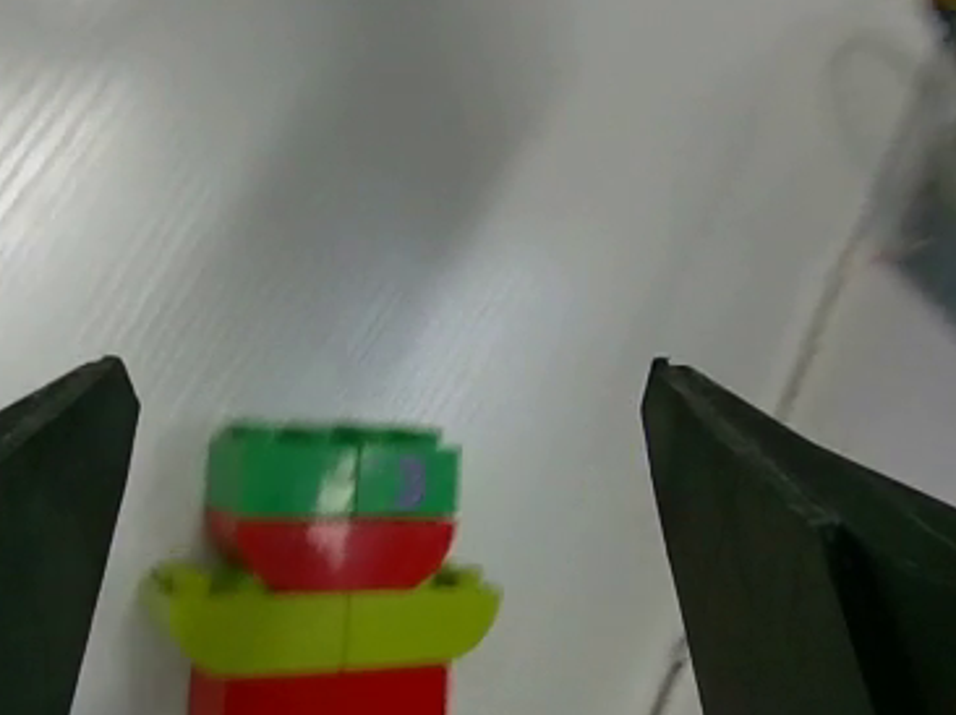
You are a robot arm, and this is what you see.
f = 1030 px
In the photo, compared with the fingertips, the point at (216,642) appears lower.
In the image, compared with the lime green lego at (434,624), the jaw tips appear higher.
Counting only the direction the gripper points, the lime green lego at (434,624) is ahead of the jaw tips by 21 mm.
